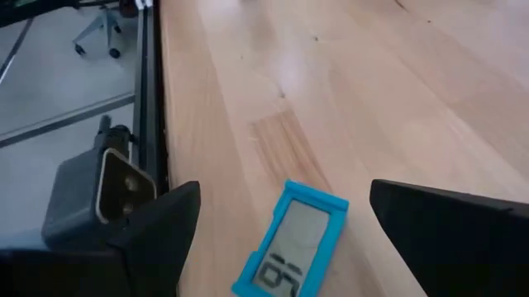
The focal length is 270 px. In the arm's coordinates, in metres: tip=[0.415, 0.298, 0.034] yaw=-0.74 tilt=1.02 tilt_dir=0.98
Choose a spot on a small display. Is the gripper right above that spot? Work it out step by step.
Small display: pixel (293, 251)
Spot straight below the gripper: (300, 224)
Gap right in the image ~ -0.003 m
Gap up in the image ~ -0.013 m
Image right, in the arm's axes = (cos(yaw), sin(yaw)) = (cos(-0.74), sin(-0.74)) = (0.738, -0.674)
Image up, in the arm's axes = (-sin(yaw), cos(yaw)) = (0.674, 0.738)
Move = gap right * image right + gap up * image up = -0.003 * (0.738, -0.674) + (-0.013) * (0.674, 0.738) = (-0.011, -0.008) m
New position = tip + move = (0.415, 0.298) + (-0.011, -0.008) = (0.404, 0.290) m
Distance to move = sqrt((-0.011)**2 + (-0.008)**2) = 0.014 m
Lined up (within 0.02 m)? 0.014 < 0.02, so yes
